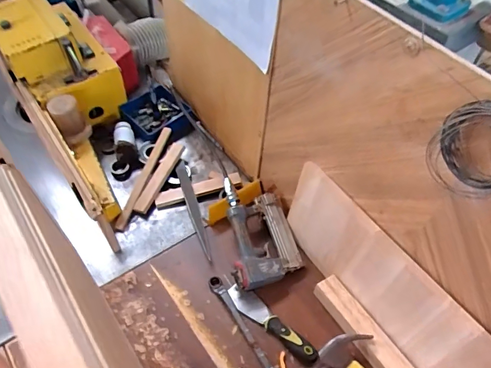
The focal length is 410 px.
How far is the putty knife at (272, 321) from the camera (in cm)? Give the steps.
Opposite edges: (230, 287), (314, 363)
Real span parallel to the image plane ≈ 21.0 cm
Span in the image = sqrt((314 - 230)^2 + (363 - 287)^2) = 113 px
Depth = focal length * real span / span in the image = 410 * 21.0 / 113 = 76.2 cm
